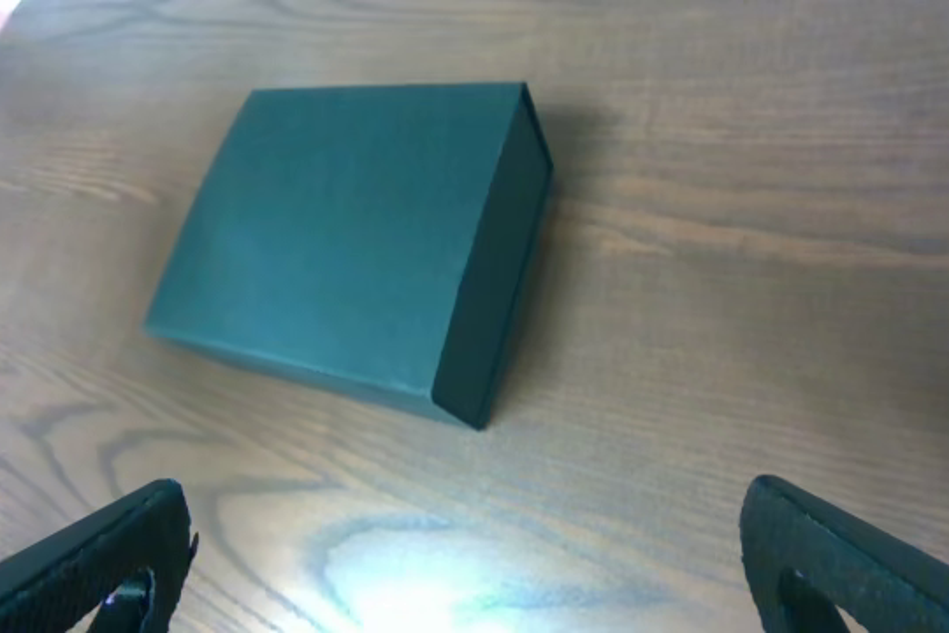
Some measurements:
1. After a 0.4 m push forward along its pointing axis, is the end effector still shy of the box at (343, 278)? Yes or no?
no
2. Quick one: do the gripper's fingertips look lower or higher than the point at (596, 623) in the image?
higher
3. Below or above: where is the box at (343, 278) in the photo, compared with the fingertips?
above
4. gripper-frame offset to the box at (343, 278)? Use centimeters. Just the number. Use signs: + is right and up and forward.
(-6.1, -3.7, 21.0)
